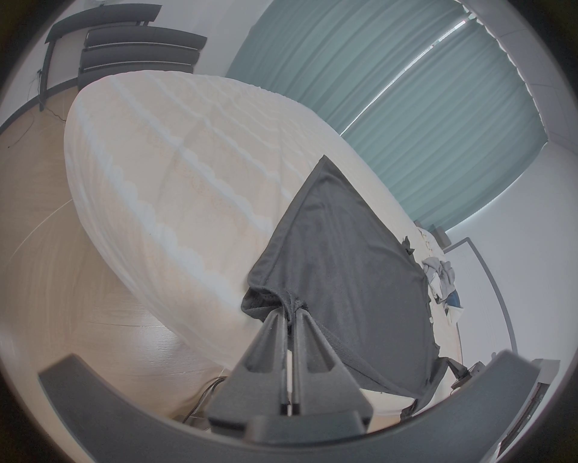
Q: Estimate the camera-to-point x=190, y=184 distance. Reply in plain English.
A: I'd estimate 133 mm.
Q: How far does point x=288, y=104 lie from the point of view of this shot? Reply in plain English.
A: About 656 mm from the camera.
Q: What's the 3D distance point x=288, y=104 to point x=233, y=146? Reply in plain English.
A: Just about 697 mm.
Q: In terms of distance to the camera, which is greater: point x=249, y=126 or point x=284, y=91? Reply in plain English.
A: It's point x=284, y=91.
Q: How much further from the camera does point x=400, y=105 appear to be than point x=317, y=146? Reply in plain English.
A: Around 548 mm deeper.
